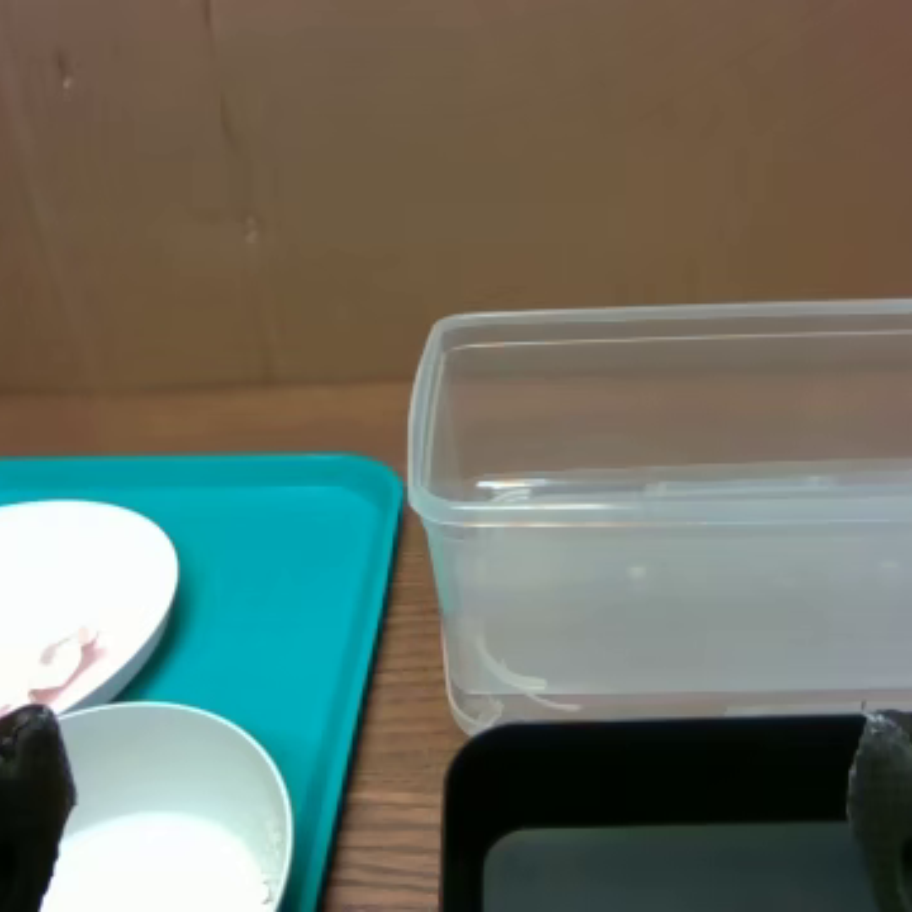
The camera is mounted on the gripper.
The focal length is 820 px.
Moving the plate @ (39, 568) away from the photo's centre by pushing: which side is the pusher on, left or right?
right
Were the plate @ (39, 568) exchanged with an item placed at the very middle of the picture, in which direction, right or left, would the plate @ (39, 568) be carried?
right
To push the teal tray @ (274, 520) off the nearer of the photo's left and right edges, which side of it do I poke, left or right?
right
